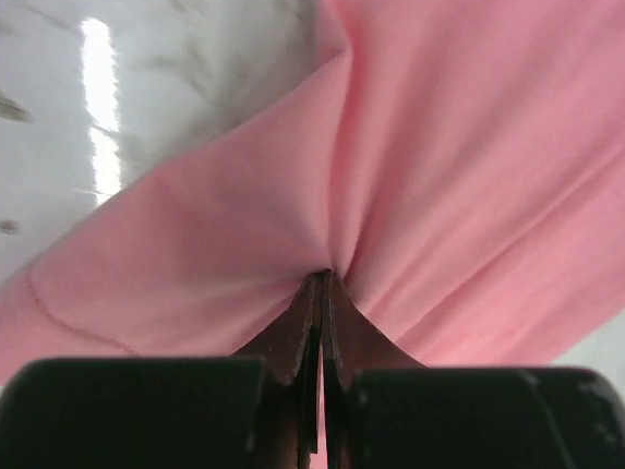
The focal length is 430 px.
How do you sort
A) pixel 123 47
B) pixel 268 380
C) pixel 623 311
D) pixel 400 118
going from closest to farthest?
pixel 268 380 < pixel 123 47 < pixel 400 118 < pixel 623 311

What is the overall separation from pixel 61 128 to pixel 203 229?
4.6 cm

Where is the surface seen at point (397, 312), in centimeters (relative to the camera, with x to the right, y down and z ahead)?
(3.1, 2.8, 15.5)

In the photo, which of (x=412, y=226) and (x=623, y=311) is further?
(x=623, y=311)

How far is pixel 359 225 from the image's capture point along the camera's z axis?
13.8cm

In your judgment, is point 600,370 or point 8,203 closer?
point 8,203

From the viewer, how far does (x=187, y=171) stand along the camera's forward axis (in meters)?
0.12

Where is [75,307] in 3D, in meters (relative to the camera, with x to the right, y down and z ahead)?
(-0.072, 0.022, 0.132)

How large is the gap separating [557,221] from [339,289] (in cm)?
9.6

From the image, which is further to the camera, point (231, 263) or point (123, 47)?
point (231, 263)

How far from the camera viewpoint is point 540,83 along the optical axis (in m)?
0.13

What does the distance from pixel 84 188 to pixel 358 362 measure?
92 mm

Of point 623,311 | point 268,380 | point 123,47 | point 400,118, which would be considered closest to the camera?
point 268,380

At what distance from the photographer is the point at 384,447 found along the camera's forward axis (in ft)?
0.10

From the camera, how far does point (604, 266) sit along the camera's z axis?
177mm

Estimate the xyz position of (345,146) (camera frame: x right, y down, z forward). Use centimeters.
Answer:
(1.0, -2.6, 12.7)

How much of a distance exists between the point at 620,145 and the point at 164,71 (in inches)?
6.12

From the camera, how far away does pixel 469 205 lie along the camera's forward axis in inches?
5.61

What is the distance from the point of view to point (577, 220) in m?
0.16

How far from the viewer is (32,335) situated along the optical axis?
0.438 feet

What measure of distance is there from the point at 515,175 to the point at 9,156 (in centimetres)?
15.2

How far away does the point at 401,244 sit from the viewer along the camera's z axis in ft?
0.46

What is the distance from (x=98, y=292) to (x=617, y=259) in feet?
0.66
